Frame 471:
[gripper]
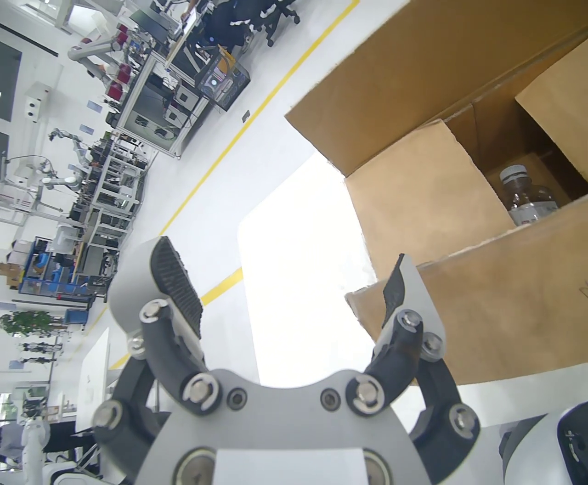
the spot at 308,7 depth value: 201 centimeters
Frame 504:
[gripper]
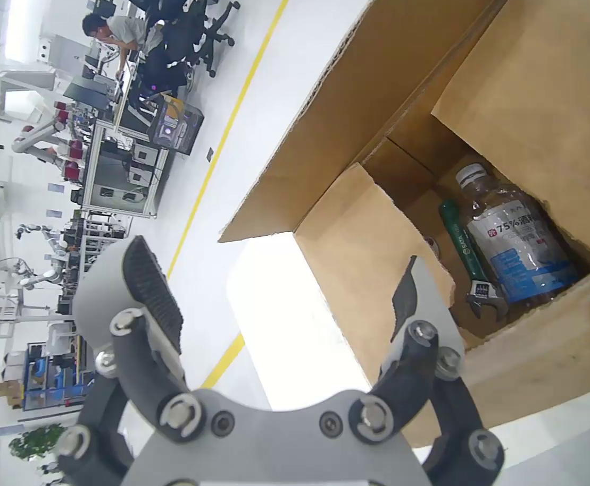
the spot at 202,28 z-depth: 228 centimeters
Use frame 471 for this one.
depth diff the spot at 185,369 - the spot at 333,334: -35 centimeters
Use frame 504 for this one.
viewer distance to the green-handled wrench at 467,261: 32 centimeters
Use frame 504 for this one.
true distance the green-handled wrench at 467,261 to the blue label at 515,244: 8 centimeters
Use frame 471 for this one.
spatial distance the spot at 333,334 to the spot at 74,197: 592 centimeters
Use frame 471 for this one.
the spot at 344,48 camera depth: 152 centimeters
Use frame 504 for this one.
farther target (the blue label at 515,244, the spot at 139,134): the spot at 139,134
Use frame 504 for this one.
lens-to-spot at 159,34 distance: 241 centimeters
